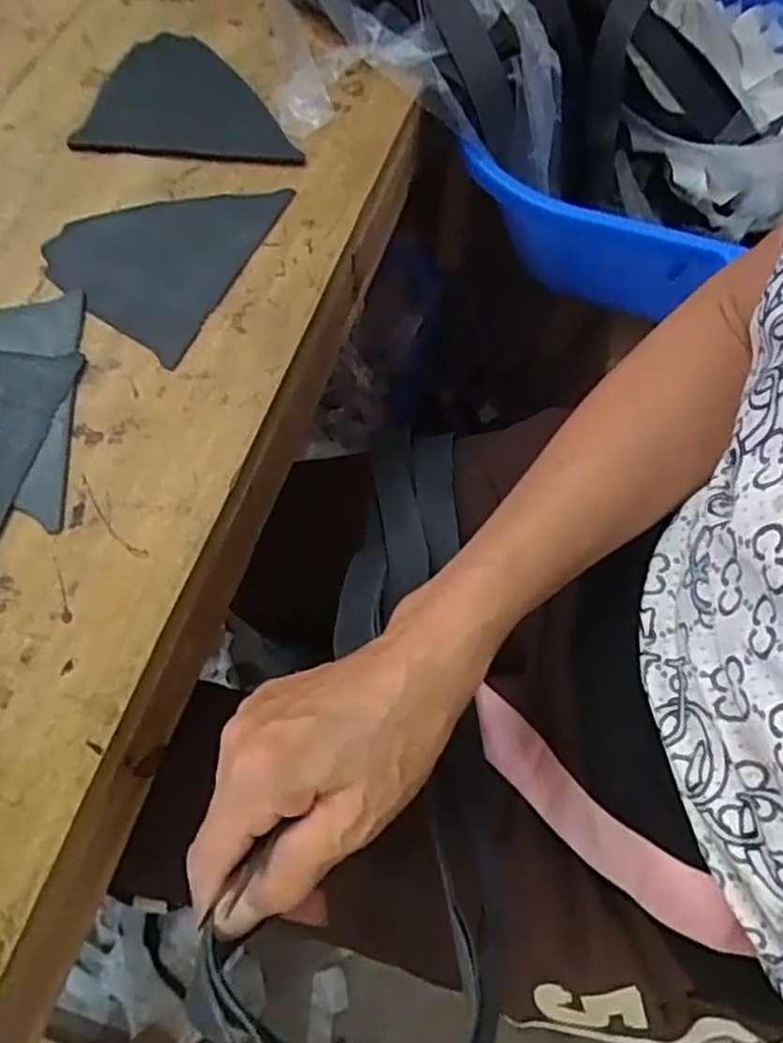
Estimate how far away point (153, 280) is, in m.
0.41
